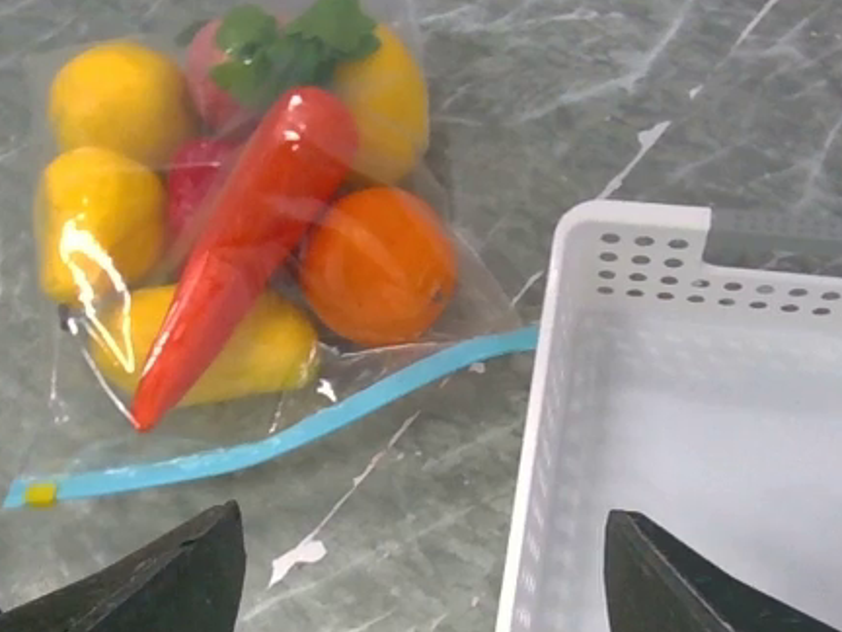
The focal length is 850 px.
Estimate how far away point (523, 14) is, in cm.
50.0
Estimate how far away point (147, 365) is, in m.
0.385
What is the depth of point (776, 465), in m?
0.406
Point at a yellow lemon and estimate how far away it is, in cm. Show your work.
Pixel: (117, 102)
Edge pixels: (51, 87), (189, 112)
Apparent size = √((189 - 51)² + (112 - 87)²) = 140 px
Real size ≈ 7.0 cm
Distance = focal length · real size / apparent size = 850 · 7.0 / 140 = 42.5 cm
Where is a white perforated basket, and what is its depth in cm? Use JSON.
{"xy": [829, 420], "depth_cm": 40.9}
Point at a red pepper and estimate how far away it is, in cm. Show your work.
Pixel: (289, 170)
Edge pixels: (140, 378), (338, 100)
Apparent size = √((338 - 140)² + (378 - 100)²) = 341 px
Real size ≈ 15.6 cm
Distance = focal length · real size / apparent size = 850 · 15.6 / 341 = 38.9 cm
